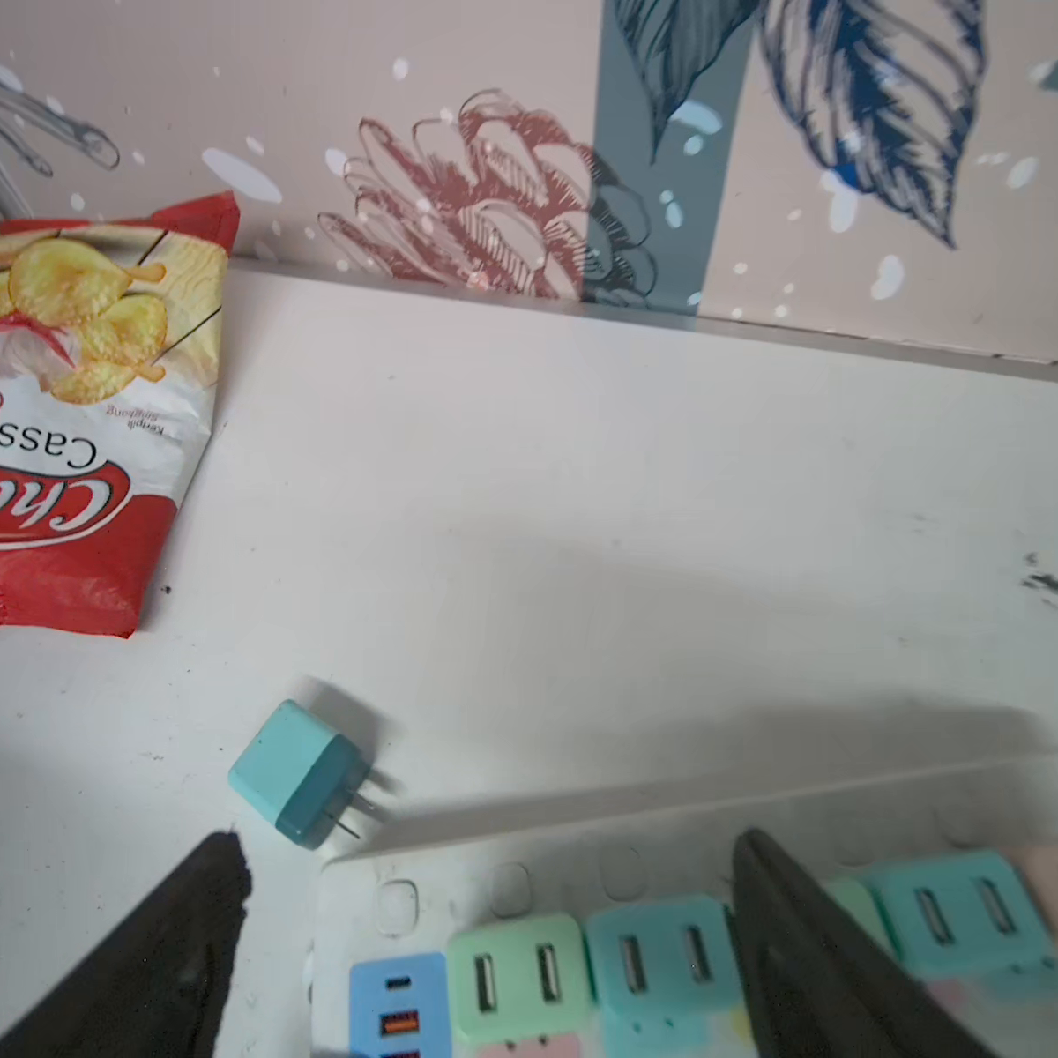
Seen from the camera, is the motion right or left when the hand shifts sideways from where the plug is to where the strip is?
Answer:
Right
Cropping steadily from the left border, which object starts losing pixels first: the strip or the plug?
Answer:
The plug
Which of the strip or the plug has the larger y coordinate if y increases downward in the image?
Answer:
The strip
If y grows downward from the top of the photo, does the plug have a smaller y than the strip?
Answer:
Yes
